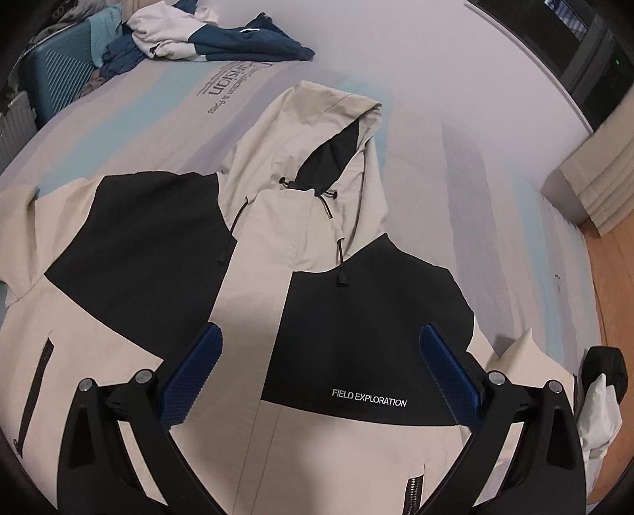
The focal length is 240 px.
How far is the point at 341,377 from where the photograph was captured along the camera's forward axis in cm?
19.5

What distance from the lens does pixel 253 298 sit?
20.5 centimetres

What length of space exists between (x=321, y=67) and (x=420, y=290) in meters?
0.65

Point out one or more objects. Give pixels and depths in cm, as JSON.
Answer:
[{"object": "jacket", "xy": [246, 254], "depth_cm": 22.2}]

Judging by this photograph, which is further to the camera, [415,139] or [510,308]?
[415,139]

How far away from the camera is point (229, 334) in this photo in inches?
7.26

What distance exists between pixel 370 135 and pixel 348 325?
0.30 meters

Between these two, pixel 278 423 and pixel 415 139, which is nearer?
pixel 278 423

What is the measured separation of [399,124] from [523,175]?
0.57 m

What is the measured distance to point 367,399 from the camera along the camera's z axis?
0.19m

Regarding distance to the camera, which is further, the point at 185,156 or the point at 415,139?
the point at 415,139

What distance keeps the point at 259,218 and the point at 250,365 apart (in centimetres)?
14.4

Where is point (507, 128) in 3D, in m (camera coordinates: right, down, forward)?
(0.609, -0.432, 0.552)

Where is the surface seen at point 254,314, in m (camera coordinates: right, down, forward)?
(-0.058, 0.047, 0.199)

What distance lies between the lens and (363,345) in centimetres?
21.4

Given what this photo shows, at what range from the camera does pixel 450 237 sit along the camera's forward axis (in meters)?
0.37

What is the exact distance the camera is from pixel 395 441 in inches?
6.87

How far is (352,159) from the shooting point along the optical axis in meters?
0.33
